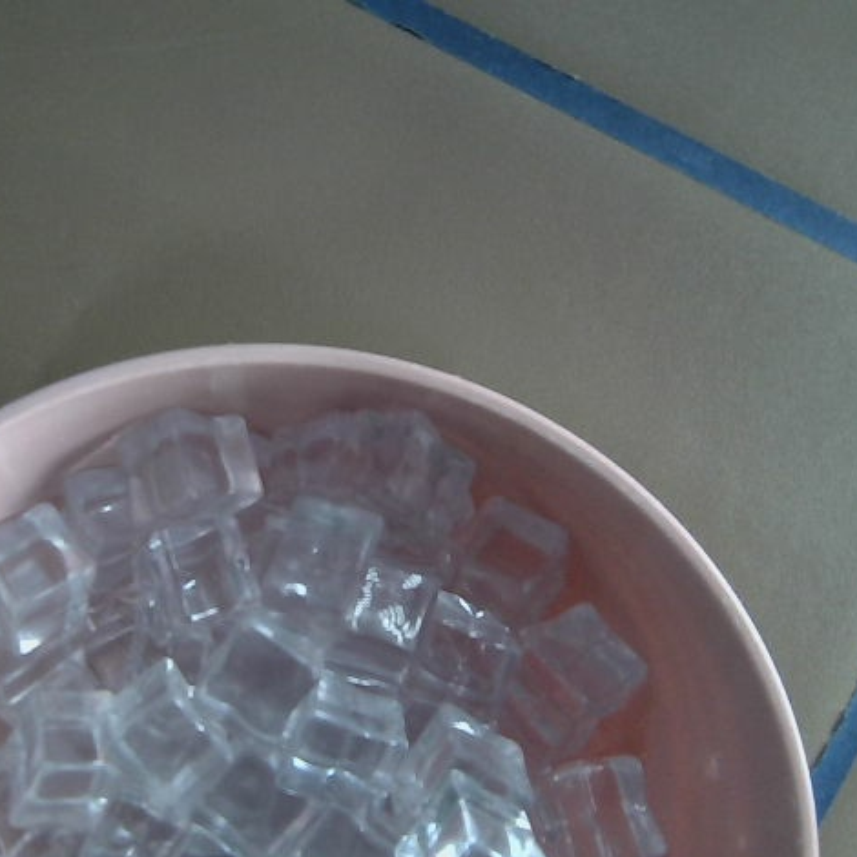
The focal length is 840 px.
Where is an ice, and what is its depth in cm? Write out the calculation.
Pixel: (511, 557)
Edge pixels: (464, 540), (560, 588)
Apparent size = √((560 - 464)² + (588 - 540)²) = 107 px
True size ≈ 2.6 cm
Depth = focal length × true size / apparent size = 840 × 2.6 / 107 = 20.4 cm
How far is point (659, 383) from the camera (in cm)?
24.9
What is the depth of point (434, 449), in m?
0.182
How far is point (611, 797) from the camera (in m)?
0.202
